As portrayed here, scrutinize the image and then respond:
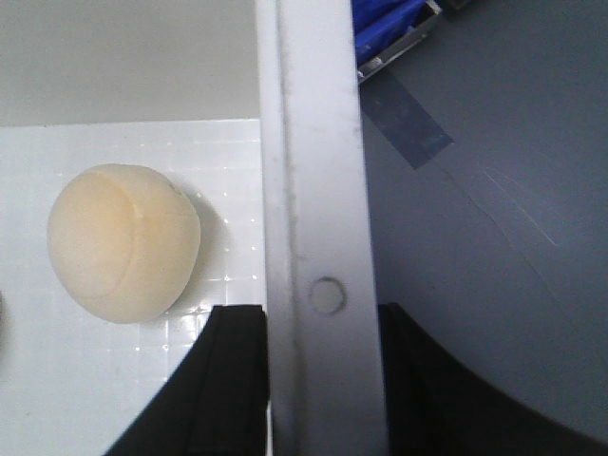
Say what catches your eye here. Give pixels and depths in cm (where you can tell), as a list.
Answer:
- yellow-orange ball (123,242): 23.5 cm
- tape strip (408,123)

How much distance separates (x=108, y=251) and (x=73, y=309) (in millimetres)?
85

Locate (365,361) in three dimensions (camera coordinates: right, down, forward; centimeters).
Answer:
(1.0, 2.5, 7.8)

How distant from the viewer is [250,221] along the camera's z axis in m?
0.302

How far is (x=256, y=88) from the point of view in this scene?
282 mm

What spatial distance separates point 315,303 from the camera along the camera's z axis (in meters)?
0.077

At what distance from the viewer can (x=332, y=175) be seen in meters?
0.085

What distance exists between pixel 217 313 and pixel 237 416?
3.2cm

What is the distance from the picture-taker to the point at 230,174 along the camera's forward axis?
30.8 cm

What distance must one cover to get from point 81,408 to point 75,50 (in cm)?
20.5

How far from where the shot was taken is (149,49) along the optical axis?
231 mm

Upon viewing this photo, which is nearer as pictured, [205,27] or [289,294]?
[289,294]

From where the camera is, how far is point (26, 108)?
293 mm

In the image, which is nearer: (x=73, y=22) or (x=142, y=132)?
(x=73, y=22)

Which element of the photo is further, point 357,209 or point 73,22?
point 73,22

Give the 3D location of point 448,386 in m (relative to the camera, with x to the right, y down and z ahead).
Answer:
(0.023, 0.028, 0.075)

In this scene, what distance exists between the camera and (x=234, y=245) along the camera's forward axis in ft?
0.979

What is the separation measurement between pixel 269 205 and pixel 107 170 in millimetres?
193
